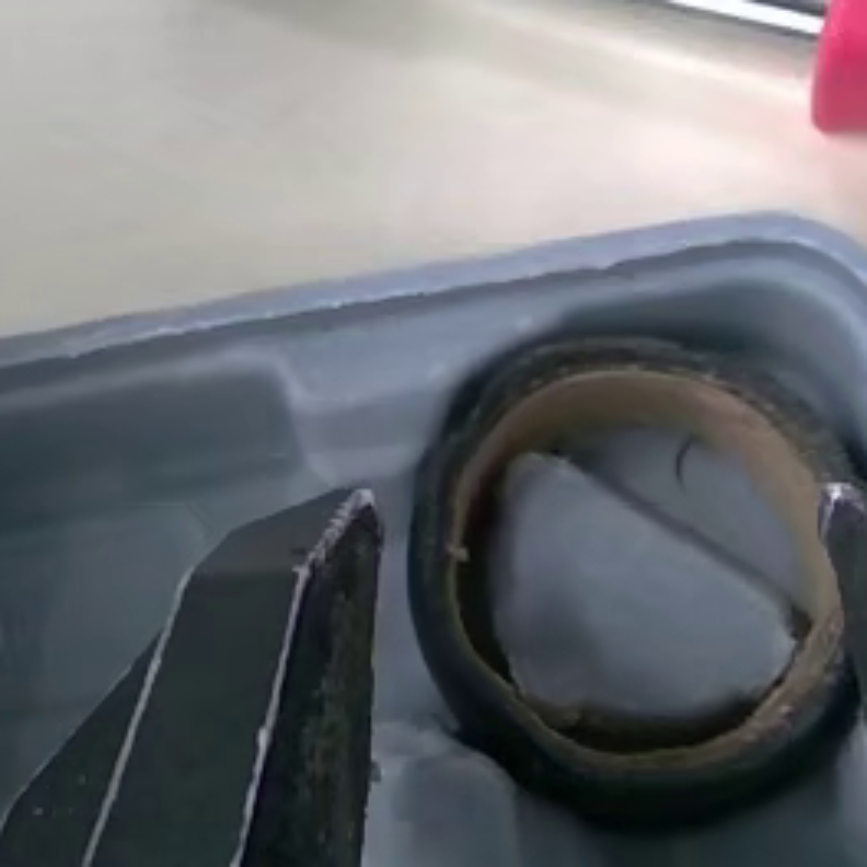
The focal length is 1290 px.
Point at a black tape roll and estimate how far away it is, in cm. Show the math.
Position in the image: (619, 766)
Edges: (629, 823), (636, 340)
Apparent size = √((636 − 629)² + (823 − 340)²) = 483 px
True size ≈ 4.4 cm
Distance from the camera = focal length × true size ÷ apparent size = 1290 × 4.4 ÷ 483 = 11.8 cm
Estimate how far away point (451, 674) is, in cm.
11.4
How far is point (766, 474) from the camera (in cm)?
12.3
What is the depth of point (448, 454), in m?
0.120
